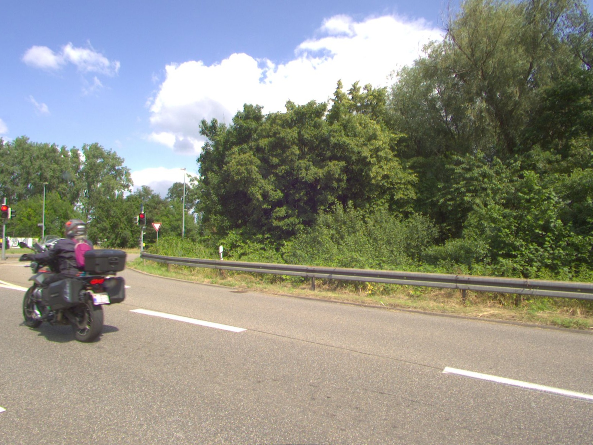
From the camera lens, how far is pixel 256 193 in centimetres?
2118

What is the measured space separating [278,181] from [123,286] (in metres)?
17.4

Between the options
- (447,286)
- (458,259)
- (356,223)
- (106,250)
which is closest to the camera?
(106,250)

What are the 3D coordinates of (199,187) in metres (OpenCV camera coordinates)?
(-11.73, -4.02, 44.01)

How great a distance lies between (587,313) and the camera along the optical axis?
7.37m

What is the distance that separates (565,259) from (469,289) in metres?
3.91

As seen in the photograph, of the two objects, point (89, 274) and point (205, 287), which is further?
point (205, 287)

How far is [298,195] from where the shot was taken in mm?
21623

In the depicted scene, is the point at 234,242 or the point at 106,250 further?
the point at 234,242

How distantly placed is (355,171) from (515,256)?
14.1m

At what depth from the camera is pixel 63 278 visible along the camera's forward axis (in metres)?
5.09

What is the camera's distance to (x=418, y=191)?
79.5 ft

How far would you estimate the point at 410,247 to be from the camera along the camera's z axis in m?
19.6

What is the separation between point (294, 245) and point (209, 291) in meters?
10.9

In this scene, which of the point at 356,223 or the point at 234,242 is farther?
the point at 234,242

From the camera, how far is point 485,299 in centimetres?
834

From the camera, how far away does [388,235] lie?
1933 centimetres

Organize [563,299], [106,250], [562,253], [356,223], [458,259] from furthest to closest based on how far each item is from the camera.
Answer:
[356,223] > [458,259] > [562,253] > [563,299] > [106,250]

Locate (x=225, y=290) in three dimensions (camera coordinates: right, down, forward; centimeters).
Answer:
(-212, 197, 1083)

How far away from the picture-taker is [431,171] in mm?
24839

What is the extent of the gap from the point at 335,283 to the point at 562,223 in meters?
6.43

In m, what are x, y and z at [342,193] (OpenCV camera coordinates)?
(3.12, -1.92, 24.77)

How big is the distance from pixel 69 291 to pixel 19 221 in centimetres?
8752
